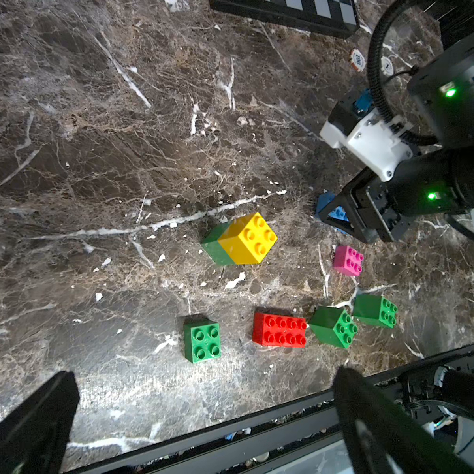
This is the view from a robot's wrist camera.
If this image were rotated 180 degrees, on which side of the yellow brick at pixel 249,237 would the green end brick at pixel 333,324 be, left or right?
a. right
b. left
b.
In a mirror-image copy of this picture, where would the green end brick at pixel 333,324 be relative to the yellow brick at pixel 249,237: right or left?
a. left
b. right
a.
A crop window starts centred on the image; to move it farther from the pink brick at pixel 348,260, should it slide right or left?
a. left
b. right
a.
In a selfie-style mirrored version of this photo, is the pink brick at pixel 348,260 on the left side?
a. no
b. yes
b.
